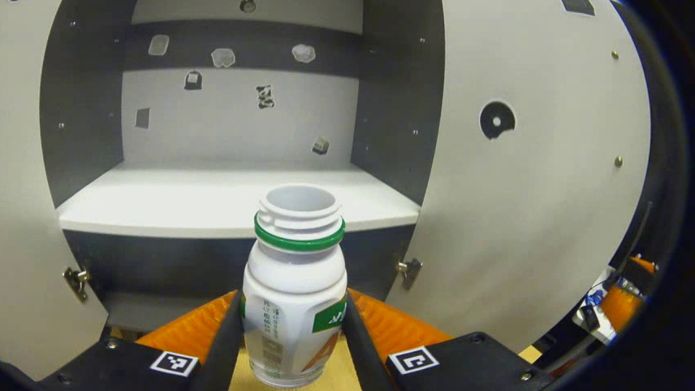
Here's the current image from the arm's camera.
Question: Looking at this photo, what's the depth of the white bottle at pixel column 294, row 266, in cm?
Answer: Somewhere near 10 centimeters.

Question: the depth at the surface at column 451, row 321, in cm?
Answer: It's about 27 centimeters away.

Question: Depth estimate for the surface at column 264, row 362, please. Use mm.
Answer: Somewhere near 127 millimeters.

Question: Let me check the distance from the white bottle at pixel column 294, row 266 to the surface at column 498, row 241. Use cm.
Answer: I'd say 22 centimeters.

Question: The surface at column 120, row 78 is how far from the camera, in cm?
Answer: Looks like 29 centimeters.

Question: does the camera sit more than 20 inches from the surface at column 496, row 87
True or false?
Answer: False.

